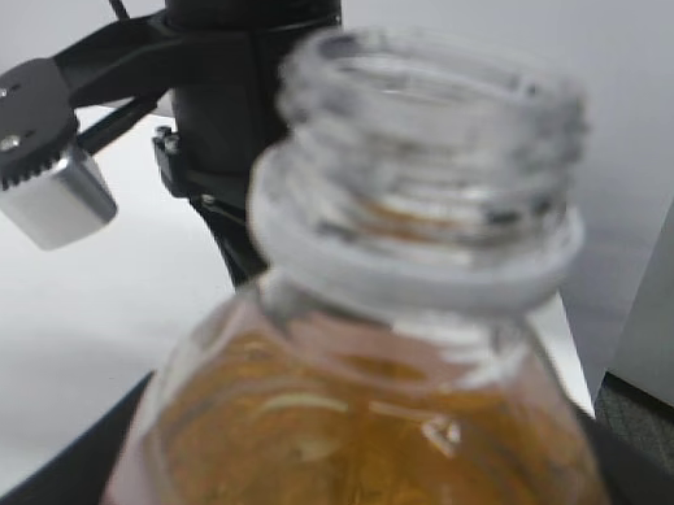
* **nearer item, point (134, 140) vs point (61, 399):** Point (61, 399)
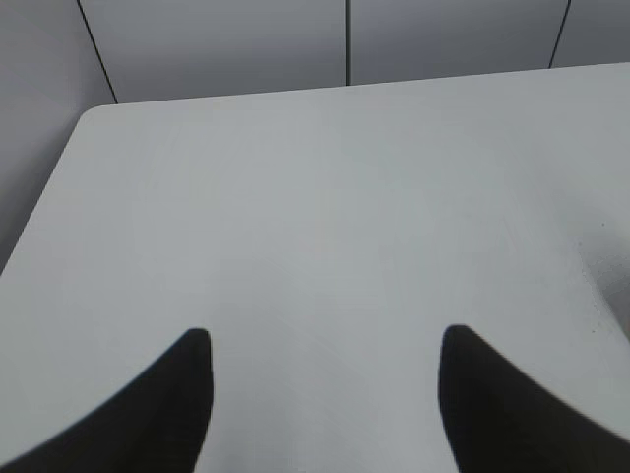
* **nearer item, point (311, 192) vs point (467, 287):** Point (467, 287)
